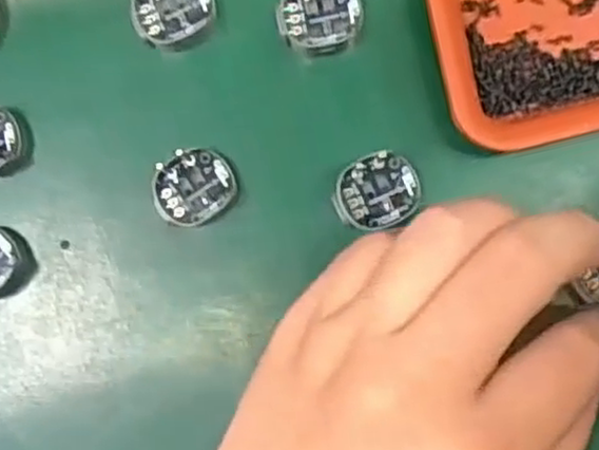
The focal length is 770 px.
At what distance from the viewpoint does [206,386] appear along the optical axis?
273 millimetres

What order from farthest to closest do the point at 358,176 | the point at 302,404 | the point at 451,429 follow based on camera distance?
the point at 358,176
the point at 302,404
the point at 451,429

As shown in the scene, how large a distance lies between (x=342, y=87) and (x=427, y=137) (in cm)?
3.5

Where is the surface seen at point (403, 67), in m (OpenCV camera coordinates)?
(0.035, -0.054, 0.278)

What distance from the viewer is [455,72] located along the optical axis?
25.9 centimetres

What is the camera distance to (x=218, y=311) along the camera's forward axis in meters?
0.276

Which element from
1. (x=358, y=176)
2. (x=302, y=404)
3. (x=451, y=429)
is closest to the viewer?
(x=451, y=429)

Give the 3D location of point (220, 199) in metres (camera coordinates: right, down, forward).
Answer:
(-0.027, -0.009, 0.269)

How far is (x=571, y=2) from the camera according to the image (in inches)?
10.72

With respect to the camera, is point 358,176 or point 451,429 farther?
point 358,176

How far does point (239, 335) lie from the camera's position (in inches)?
10.76

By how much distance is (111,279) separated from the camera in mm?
280

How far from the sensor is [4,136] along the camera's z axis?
274mm

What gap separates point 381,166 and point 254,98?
5.3 cm

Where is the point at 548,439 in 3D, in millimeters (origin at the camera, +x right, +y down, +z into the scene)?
(62, 54, 195)

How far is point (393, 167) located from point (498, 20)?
0.060 metres

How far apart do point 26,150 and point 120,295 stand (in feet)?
0.207

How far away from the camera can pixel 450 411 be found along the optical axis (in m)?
0.189

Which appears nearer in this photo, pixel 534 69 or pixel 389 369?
pixel 389 369

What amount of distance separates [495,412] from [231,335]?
11.0cm

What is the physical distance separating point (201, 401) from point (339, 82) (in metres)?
0.123

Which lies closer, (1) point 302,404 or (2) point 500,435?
(2) point 500,435

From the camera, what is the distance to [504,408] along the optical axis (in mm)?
192
